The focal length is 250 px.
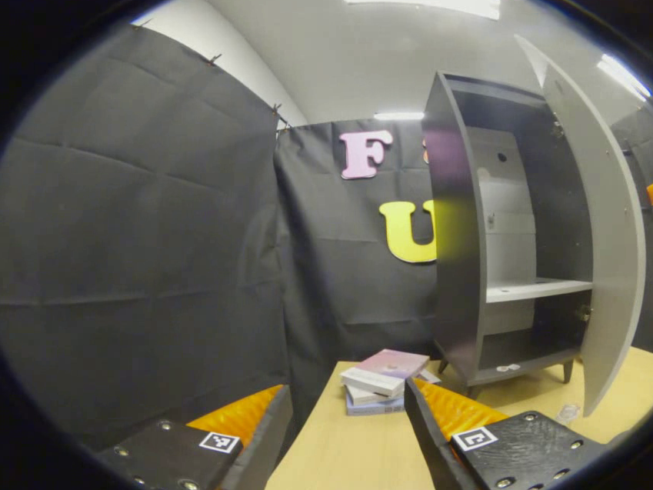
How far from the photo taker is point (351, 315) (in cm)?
100.4

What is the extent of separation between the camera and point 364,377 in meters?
0.543

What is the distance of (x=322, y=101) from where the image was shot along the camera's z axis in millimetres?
2575

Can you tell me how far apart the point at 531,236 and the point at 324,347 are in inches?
38.19

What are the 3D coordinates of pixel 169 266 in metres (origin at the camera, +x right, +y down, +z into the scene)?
(-0.446, 0.063, 0.591)

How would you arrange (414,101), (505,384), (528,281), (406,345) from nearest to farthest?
(505,384), (528,281), (406,345), (414,101)

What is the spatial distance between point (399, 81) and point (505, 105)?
7.401 ft

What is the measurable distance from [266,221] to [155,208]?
56.5cm

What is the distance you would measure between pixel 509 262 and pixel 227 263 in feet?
3.160

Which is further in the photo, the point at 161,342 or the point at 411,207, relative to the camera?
the point at 411,207

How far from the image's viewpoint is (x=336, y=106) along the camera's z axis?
8.766 feet

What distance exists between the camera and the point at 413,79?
197.2 cm

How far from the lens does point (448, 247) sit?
2.015ft

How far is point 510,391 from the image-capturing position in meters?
0.411

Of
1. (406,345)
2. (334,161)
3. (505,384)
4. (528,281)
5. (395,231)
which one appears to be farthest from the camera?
(334,161)

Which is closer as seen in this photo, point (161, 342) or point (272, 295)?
point (161, 342)

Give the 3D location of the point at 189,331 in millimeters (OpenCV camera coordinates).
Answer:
(-413, 287, 608)

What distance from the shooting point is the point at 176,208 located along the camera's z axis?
2.086 ft

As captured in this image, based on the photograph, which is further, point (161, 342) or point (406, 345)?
point (406, 345)

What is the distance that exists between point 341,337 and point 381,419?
0.563 meters

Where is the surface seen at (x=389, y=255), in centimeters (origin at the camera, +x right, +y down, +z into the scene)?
(27.4, 5.2, 103.9)

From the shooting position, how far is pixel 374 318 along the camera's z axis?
980 mm

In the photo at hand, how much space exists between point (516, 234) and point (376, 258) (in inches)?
23.29
